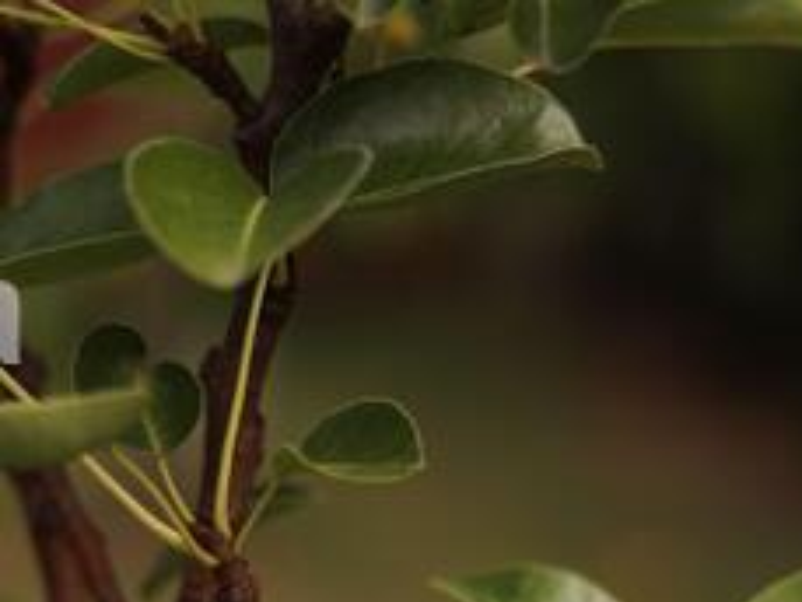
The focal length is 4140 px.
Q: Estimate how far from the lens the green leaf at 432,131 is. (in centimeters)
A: Approximately 65.8 centimeters.
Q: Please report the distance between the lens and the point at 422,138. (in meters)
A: I'd say 0.658 meters.
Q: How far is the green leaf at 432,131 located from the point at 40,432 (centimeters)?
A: Somewhere around 9.0 centimeters.
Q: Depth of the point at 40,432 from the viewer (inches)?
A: I'd estimate 24.1 inches.
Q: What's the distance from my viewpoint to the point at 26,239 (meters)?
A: 0.673 meters from the camera.
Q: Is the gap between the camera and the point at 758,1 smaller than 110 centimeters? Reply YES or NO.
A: YES
